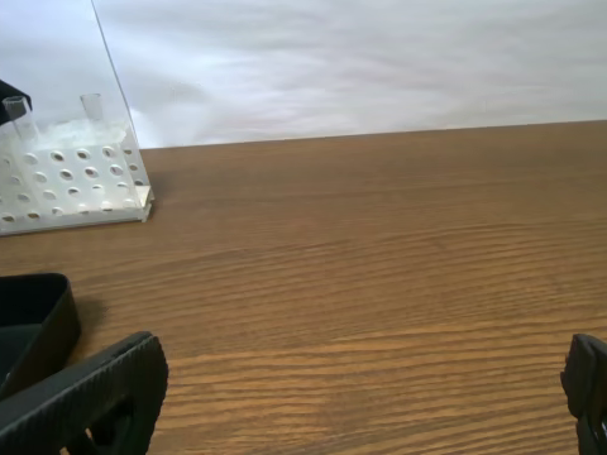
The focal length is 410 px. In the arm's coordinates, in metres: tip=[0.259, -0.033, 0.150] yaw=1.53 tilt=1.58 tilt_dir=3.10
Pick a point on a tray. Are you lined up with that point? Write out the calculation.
Tray: pixel (13, 315)
Going straight down, the gripper lands: below the image
Gap right in the image: about -0.271 m
Gap up in the image: about 0.134 m
Image right, in the arm's axes = (cos(yaw), sin(yaw)) = (cos(1.53), sin(1.53)) = (0.041, 0.999)
Image up, in the arm's axes = (-sin(yaw), cos(yaw)) = (-0.999, 0.041)
Move = gap right * image right + gap up * image up = -0.271 * (0.041, 0.999) + 0.134 * (-0.999, 0.041) = (-0.145, -0.265) m
New position = tip + move = (0.259, -0.033) + (-0.145, -0.265) = (0.114, -0.298) m
Length of the move = sqrt((-0.145)^2 + (-0.265)^2) = 0.302 m
Lined up (within 0.02 m)? 0.302 >= 0.02, so no
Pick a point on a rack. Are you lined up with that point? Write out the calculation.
Rack: pixel (55, 177)
Going straight down, the gripper lands: below the image
Gap right in the image: about -0.314 m
Gap up in the image: about 0.267 m
Image right, in the arm's axes = (cos(yaw), sin(yaw)) = (cos(1.53), sin(1.53)) = (0.041, 0.999)
Image up, in the arm's axes = (-sin(yaw), cos(yaw)) = (-0.999, 0.041)
Move = gap right * image right + gap up * image up = -0.314 * (0.041, 0.999) + 0.267 * (-0.999, 0.041) = (-0.280, -0.303) m
New position = tip + move = (0.259, -0.033) + (-0.280, -0.303) = (-0.021, -0.336) m
Length of the move = sqrt((-0.280)^2 + (-0.303)^2) = 0.413 m
Lined up (within 0.02 m)? 0.413 >= 0.02, so no
